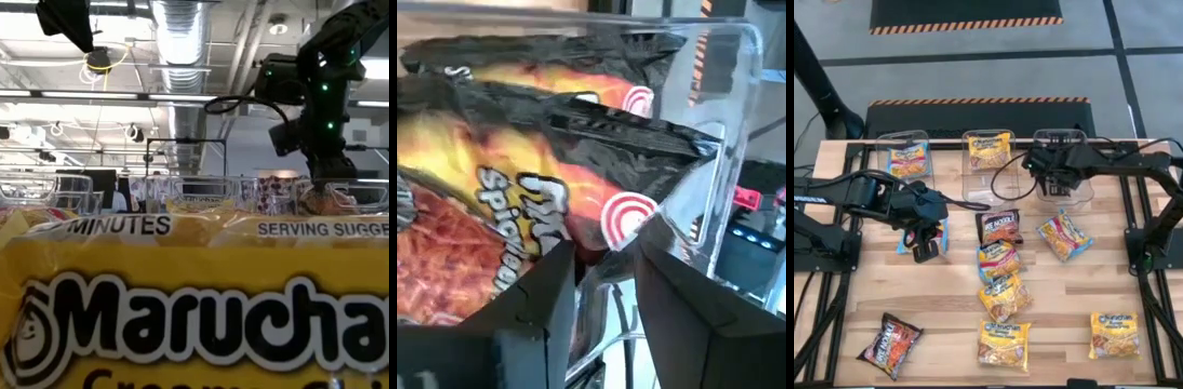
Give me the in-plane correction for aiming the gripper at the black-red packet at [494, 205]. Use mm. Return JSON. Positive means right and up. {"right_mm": -35, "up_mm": 15}
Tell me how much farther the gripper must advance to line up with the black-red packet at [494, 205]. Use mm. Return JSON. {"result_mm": 5}
